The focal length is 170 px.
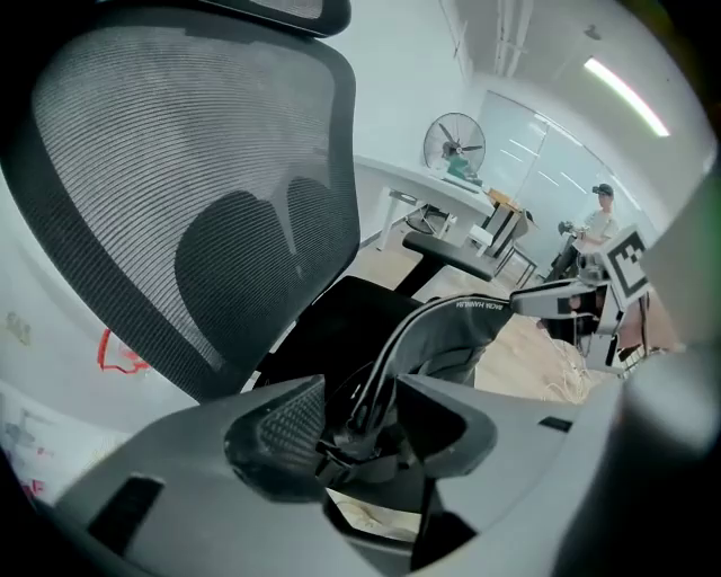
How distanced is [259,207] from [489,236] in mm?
1757

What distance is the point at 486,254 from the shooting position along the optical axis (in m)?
2.188

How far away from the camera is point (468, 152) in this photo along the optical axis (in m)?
1.405

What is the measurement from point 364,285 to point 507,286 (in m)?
2.226

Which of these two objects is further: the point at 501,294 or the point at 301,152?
the point at 501,294

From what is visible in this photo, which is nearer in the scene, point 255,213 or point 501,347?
point 255,213

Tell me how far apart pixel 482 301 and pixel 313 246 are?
0.279m

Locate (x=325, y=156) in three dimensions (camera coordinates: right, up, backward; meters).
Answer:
(-0.059, 0.236, -0.250)

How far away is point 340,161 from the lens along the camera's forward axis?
28.8 centimetres

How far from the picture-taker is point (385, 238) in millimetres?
1539

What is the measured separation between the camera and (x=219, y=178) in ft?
0.430

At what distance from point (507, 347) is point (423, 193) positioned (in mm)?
1535

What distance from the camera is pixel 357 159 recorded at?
45.2 cm

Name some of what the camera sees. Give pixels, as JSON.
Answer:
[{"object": "dark strap", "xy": [388, 349]}]

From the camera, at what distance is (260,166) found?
167mm

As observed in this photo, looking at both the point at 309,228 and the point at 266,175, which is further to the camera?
the point at 309,228

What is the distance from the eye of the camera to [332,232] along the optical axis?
325 mm

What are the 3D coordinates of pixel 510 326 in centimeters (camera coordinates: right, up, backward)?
(147.3, -34.7, -131.1)
